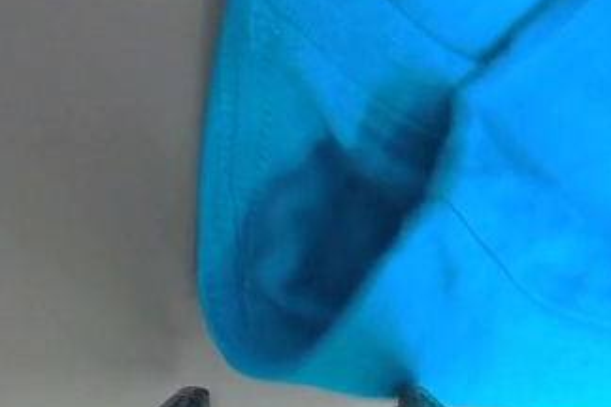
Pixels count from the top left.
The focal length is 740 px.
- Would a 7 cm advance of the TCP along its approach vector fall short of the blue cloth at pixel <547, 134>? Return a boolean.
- false
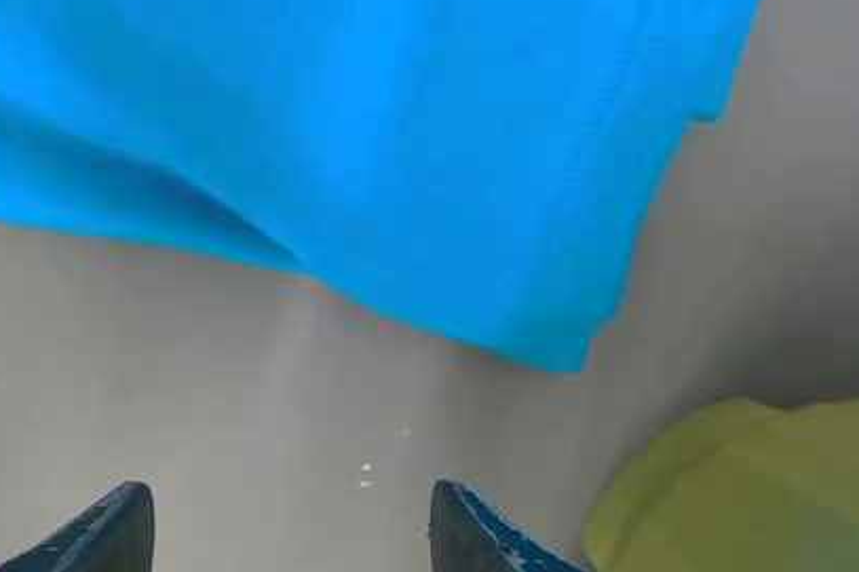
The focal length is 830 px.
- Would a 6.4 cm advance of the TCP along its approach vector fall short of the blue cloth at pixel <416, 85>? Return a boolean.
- true
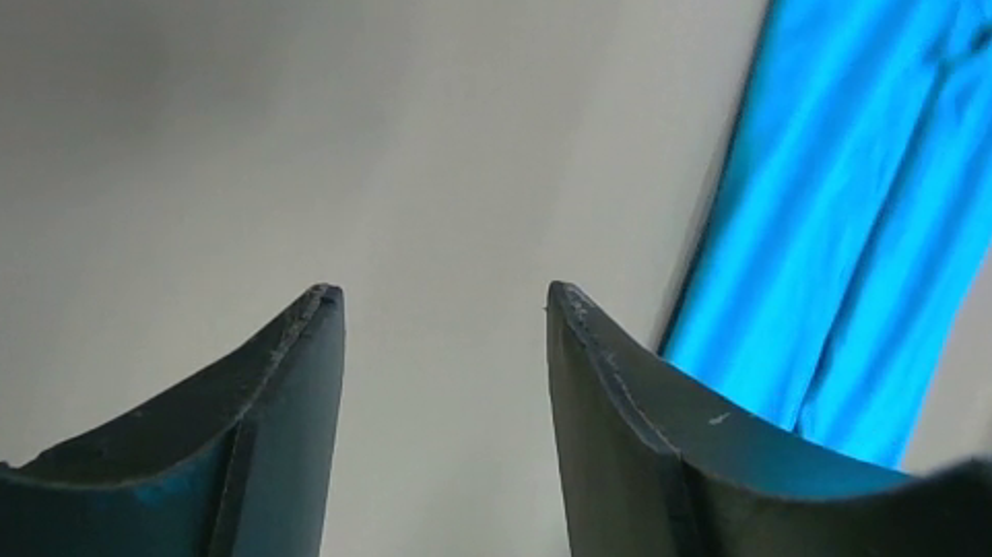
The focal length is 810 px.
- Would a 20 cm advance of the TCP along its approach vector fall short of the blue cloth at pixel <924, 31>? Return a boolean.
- false
